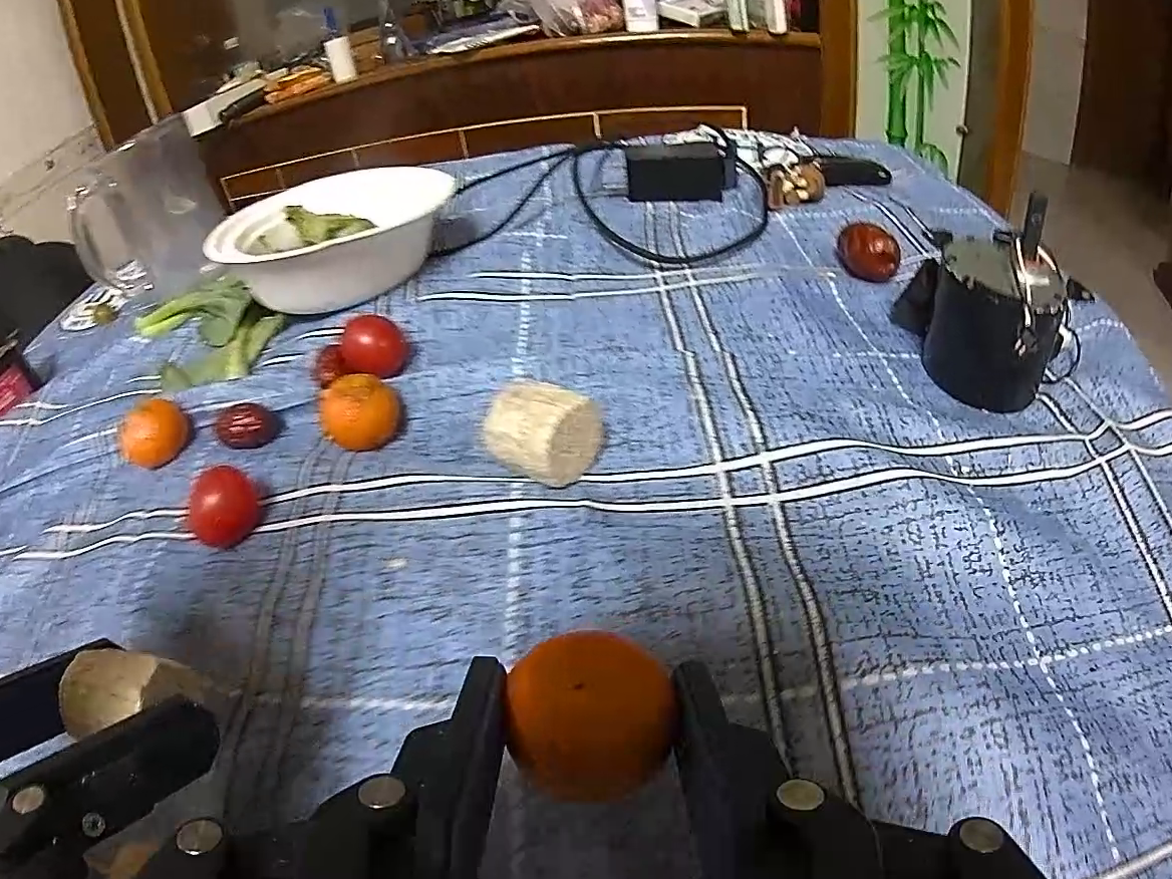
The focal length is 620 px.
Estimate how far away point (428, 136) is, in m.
0.765
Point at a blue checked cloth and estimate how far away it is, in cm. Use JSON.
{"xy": [1035, 622], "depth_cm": 14.9}
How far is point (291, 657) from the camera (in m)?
0.176
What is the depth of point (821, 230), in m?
0.328
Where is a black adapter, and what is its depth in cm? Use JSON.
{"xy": [694, 170], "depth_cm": 36.0}
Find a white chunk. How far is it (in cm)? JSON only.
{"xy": [544, 432], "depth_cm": 19.2}
